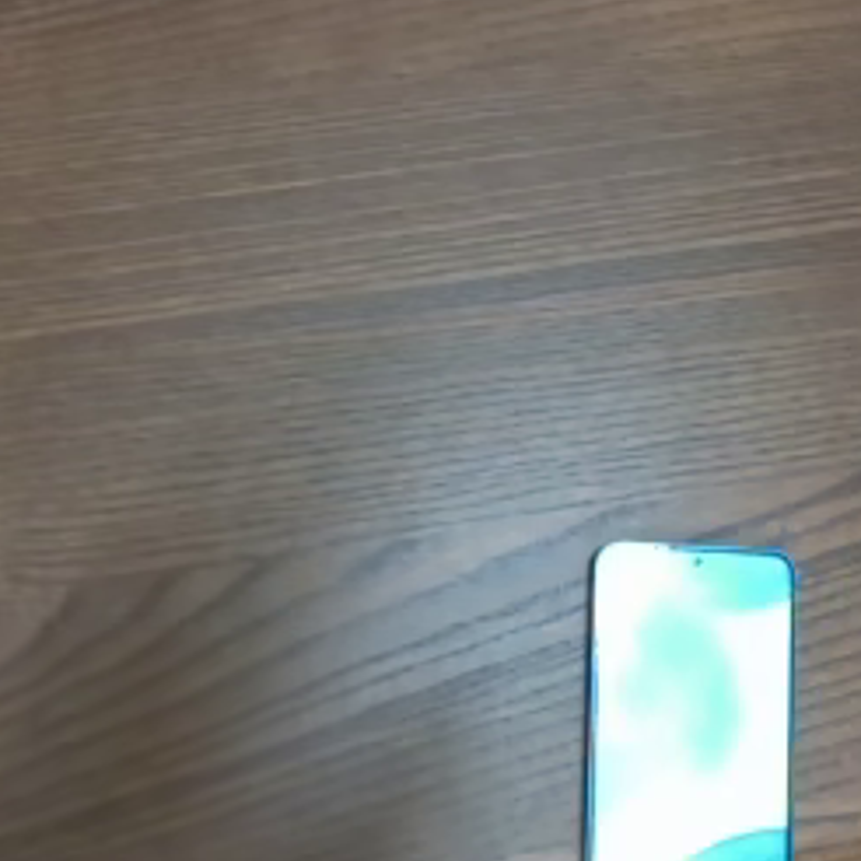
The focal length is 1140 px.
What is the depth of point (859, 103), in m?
0.451
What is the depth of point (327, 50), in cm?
42.3
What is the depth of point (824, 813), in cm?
42.5
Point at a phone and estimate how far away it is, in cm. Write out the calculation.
Position in the image: (691, 796)
Opposite edges: (588, 765), (788, 768)
Size in pixels = √((788 - 588)² + (768 - 765)²) = 200 px
Real size ≈ 7.4 cm
Depth = focal length · real size / size in pixels = 1140 · 7.4 / 200 = 42.2 cm
